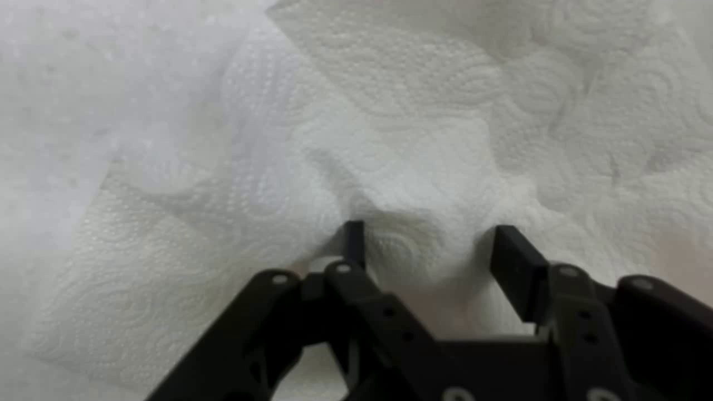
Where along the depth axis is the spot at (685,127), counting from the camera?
15.1 cm
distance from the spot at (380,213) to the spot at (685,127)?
11.7 cm
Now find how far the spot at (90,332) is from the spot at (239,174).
9.1 cm
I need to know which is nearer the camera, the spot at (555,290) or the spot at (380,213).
the spot at (555,290)
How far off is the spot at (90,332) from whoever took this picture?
16.3 cm
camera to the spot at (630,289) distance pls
11.5 cm
